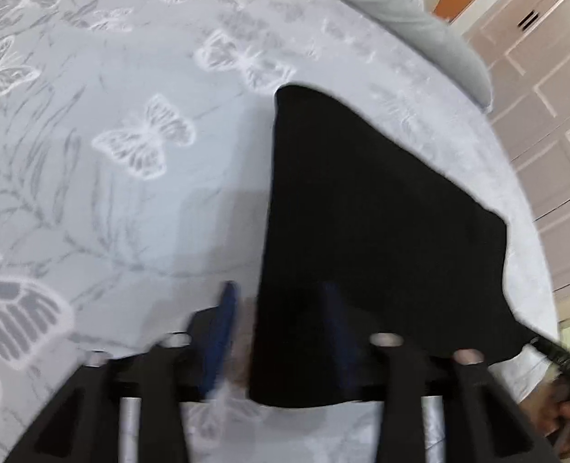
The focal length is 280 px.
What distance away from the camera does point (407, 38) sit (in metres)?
0.710

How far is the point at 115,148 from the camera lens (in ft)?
0.522

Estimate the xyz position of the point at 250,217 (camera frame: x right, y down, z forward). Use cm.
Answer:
(-2.3, -0.9, 18.9)

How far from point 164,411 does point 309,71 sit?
356 millimetres

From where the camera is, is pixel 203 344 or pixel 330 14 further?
pixel 330 14

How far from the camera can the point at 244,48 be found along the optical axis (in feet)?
0.892

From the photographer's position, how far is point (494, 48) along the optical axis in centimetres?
132.4

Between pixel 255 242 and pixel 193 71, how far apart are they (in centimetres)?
17.1

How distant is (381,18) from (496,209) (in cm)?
67.2

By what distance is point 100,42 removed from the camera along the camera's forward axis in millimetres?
182

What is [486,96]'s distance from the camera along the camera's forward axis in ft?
2.732

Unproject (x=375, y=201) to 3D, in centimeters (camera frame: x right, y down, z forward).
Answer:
(7.1, -2.3, 21.2)

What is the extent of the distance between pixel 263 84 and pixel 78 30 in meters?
0.216

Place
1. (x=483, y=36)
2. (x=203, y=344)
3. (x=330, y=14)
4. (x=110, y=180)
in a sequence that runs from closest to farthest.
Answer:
1. (x=203, y=344)
2. (x=110, y=180)
3. (x=330, y=14)
4. (x=483, y=36)

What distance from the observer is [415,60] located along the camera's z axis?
66.2cm

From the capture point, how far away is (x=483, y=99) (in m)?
0.842

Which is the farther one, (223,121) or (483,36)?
(483,36)

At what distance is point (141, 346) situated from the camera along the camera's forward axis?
0.125 m

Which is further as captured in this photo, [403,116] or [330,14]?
[330,14]

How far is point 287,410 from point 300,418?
0.037 ft

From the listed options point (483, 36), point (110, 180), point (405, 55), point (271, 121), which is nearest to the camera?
point (110, 180)

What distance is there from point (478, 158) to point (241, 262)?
0.616m

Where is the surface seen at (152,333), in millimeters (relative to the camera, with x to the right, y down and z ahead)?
(-70, 55, 131)
